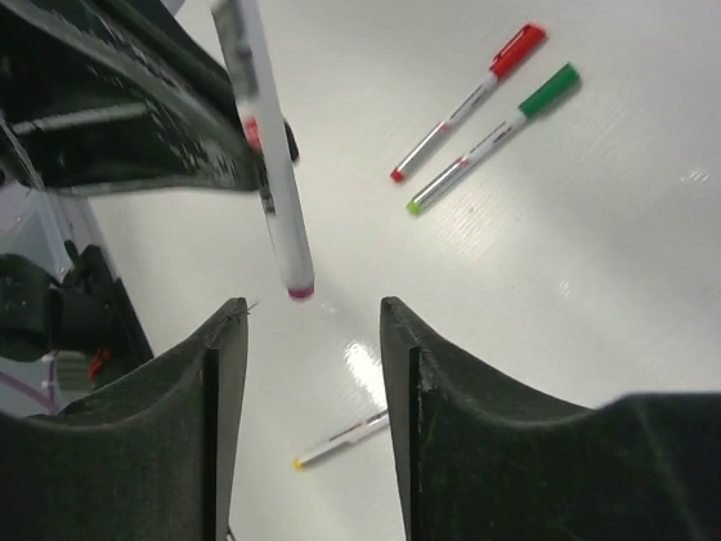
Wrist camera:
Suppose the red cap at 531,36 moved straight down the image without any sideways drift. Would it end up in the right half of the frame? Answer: Yes
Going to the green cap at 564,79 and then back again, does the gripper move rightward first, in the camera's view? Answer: Yes
